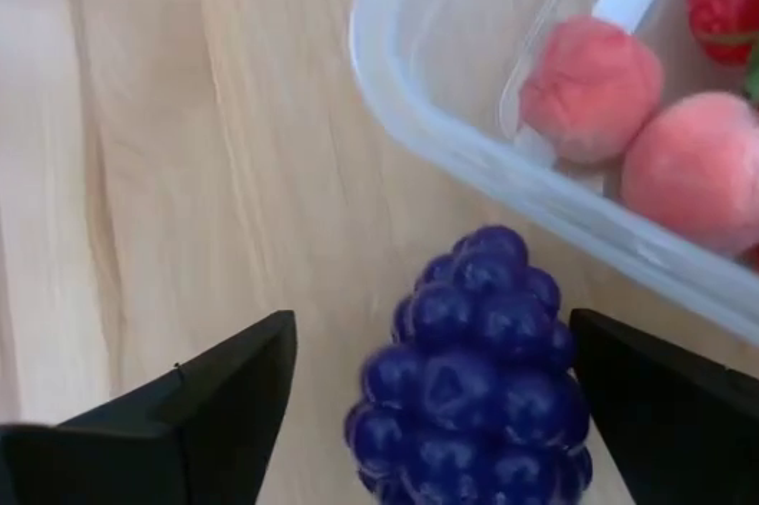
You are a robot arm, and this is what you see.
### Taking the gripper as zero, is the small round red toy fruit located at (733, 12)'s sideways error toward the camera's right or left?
right

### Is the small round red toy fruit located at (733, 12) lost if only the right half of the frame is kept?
no

